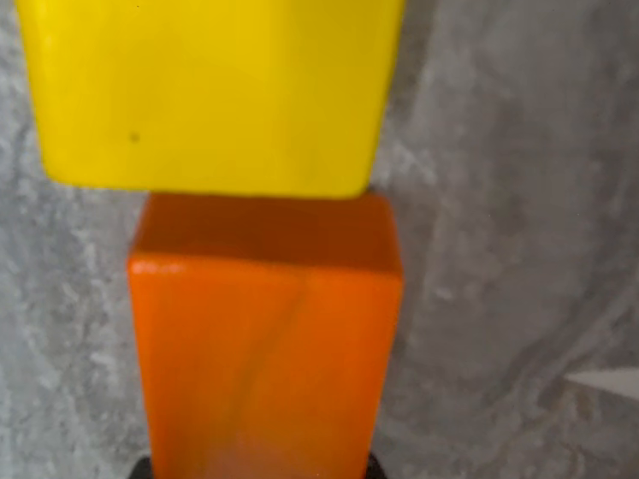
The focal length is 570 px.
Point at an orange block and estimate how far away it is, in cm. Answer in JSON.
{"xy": [265, 281], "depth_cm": 5.9}
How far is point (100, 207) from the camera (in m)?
0.072
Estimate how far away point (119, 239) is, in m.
0.075
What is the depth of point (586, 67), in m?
0.061
